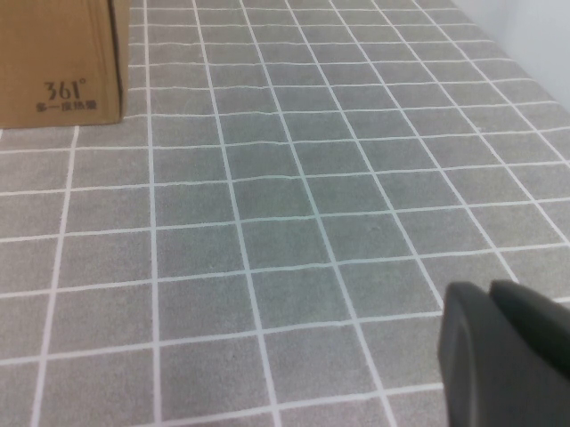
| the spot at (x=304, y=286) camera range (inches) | 12.0 |
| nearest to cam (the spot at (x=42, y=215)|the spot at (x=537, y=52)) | spot at (x=42, y=215) |
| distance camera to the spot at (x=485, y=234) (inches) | 13.8 |
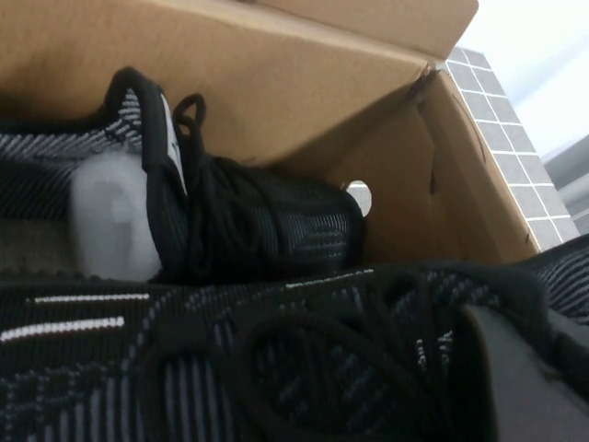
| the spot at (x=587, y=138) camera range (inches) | 34.3 |
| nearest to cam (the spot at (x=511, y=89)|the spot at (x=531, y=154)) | spot at (x=531, y=154) |
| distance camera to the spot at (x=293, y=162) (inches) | 12.1 |
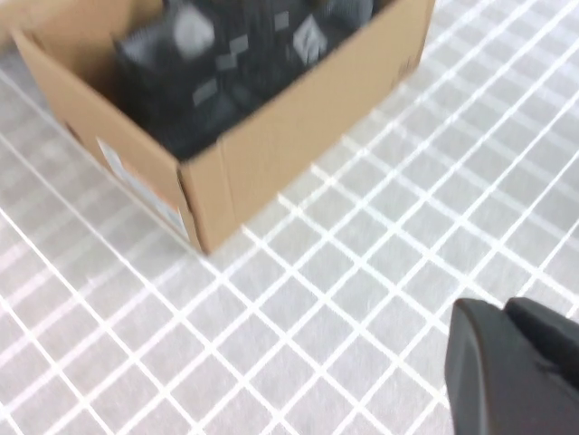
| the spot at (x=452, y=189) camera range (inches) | 20.1 |
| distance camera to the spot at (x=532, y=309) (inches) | 4.3 |
